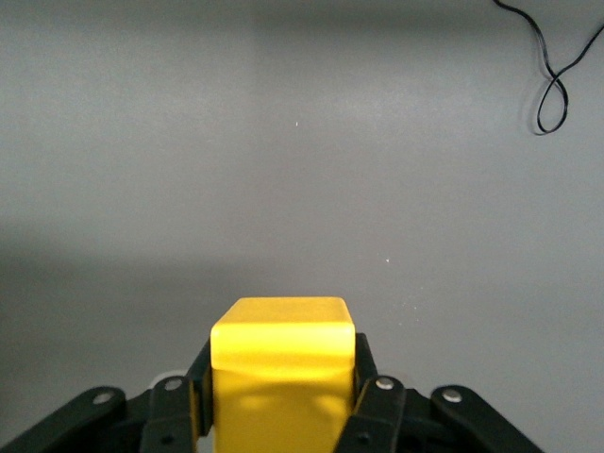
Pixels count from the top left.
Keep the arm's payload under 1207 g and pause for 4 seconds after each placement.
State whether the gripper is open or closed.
Partly open, around a yellow block
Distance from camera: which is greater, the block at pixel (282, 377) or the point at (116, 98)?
point at (116, 98)
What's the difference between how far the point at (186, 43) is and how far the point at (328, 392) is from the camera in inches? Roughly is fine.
15
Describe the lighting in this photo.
The lighting is dim and uneven, with soft shadows across the grey surface.
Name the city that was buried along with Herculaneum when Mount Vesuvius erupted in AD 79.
The city of Pompeii was buried in that eruption.
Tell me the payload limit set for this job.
1207 g
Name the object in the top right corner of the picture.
A thin black cable
